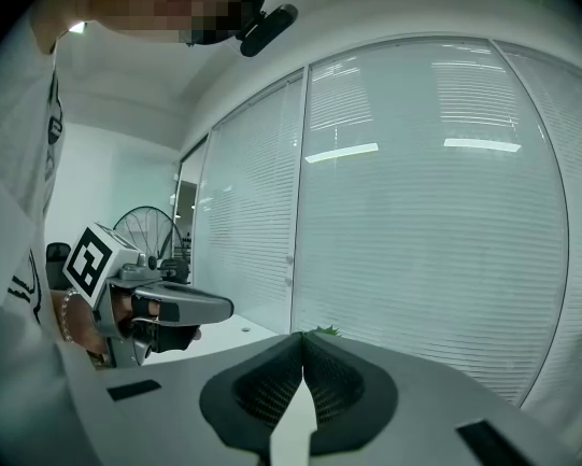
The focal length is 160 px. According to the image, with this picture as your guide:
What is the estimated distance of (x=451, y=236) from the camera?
0.38 metres

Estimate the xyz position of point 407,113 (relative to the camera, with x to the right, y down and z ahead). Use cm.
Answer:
(45.1, -49.3, 49.2)

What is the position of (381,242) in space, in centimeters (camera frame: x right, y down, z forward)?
(31.3, 2.9, 51.6)

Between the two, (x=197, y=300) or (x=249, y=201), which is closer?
(x=197, y=300)

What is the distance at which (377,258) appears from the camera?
0.52m

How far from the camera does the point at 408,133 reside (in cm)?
48.9

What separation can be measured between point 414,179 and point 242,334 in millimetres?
968

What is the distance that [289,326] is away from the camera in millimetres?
668

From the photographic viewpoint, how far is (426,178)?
445mm

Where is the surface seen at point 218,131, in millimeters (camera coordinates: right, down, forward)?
(-706, -998, 1426)

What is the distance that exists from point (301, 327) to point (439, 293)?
558mm

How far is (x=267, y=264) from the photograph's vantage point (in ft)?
2.62

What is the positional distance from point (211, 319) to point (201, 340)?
0.65 m

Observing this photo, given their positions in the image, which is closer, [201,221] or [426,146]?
[426,146]

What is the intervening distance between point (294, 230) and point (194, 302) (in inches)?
23.61

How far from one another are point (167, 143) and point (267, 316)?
8.803 feet

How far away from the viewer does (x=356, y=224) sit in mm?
580

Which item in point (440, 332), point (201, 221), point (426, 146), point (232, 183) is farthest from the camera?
point (201, 221)

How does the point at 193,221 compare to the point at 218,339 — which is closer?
the point at 218,339

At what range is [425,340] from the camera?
366 mm

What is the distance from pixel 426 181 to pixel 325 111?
59.0 cm

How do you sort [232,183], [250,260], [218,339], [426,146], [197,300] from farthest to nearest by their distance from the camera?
[232,183] > [250,260] > [218,339] > [426,146] > [197,300]

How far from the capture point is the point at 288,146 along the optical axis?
82.5 cm
